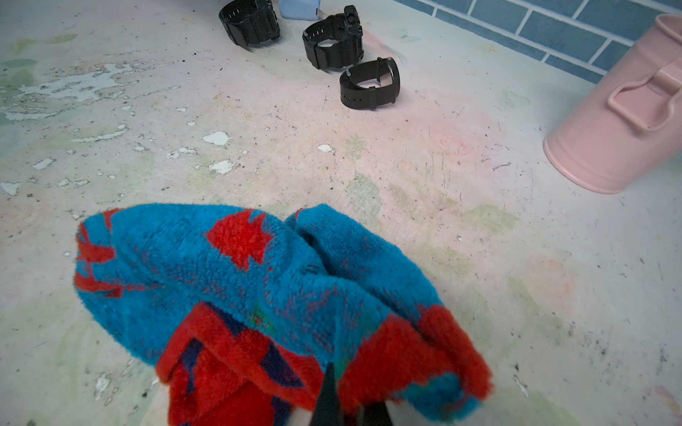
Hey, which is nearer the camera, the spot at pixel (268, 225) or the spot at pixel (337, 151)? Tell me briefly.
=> Pretty sure it's the spot at pixel (268, 225).
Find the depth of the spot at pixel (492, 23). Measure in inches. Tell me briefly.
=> 17.2 inches or so.
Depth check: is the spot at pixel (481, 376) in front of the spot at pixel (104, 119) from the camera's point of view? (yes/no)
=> Yes.
